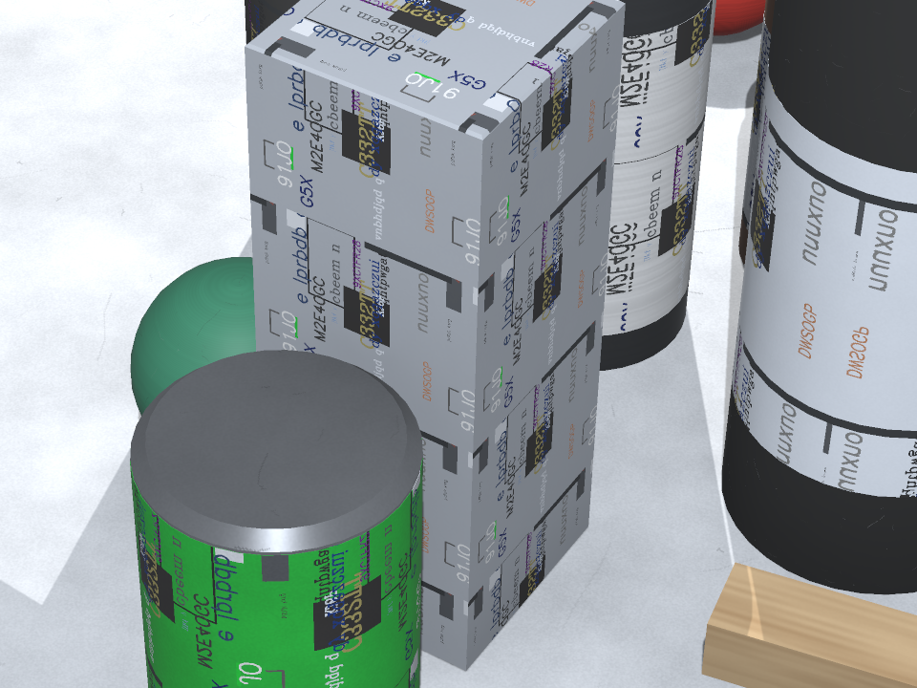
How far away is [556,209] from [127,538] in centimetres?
18.8

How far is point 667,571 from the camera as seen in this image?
2.694ft

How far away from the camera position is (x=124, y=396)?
2.869 feet

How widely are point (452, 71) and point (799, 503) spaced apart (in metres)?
0.192

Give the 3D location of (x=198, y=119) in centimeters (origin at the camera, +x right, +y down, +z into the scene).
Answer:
(-9.2, -7.9, 98.3)

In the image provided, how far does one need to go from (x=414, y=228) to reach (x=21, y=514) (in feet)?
0.655

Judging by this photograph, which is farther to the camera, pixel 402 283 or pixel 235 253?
pixel 235 253

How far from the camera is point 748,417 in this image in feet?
2.647

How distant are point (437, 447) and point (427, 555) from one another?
0.042 metres

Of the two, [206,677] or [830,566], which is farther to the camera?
[830,566]

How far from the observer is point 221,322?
2.641 feet

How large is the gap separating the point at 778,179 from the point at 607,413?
0.146m

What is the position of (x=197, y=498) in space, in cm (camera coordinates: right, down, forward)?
(-6.4, 3.8, 68.4)

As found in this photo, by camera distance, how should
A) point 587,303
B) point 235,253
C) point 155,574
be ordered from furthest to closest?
point 235,253 → point 587,303 → point 155,574

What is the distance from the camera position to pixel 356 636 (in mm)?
706

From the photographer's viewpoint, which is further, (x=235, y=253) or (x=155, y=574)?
(x=235, y=253)

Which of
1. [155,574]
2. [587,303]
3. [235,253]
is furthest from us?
[235,253]

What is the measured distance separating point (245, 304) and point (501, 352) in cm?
11.1

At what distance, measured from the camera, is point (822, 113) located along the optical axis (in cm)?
71.9

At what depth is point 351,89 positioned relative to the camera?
680mm

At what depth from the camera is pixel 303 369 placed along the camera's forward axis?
721mm

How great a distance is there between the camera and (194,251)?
928 millimetres

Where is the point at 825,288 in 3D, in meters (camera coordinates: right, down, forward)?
(0.099, -0.015, 0.750)
